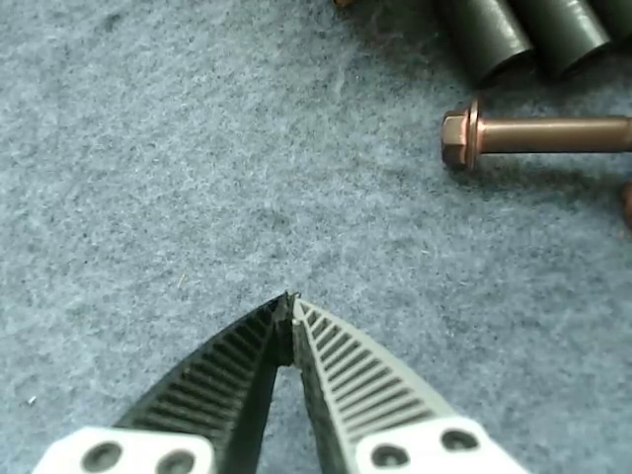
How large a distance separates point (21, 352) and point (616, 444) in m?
0.191

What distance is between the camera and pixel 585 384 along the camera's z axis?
0.409 feet

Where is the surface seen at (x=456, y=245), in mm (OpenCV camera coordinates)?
(42, 3, 134)

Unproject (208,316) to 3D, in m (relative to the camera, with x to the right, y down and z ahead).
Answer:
(-0.035, 0.026, 0.146)

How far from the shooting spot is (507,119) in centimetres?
12.4

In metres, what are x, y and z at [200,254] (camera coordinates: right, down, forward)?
(-0.038, 0.006, 0.149)

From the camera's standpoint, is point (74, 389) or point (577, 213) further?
point (74, 389)

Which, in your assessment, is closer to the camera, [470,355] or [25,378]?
[470,355]

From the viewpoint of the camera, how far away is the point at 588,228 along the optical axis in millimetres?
128

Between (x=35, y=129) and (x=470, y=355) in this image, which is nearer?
(x=470, y=355)

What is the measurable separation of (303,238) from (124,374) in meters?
0.075

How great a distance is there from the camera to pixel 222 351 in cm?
10.2

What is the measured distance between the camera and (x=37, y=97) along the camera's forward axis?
0.548ft

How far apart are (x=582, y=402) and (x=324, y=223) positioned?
89 millimetres

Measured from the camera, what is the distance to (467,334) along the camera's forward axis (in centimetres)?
13.1

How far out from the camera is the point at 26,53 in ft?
0.558

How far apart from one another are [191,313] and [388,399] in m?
0.083

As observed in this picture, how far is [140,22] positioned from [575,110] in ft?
0.488

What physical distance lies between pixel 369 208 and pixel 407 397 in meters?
0.067

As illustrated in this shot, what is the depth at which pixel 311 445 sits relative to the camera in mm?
137

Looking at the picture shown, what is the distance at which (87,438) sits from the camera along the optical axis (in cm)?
7.2
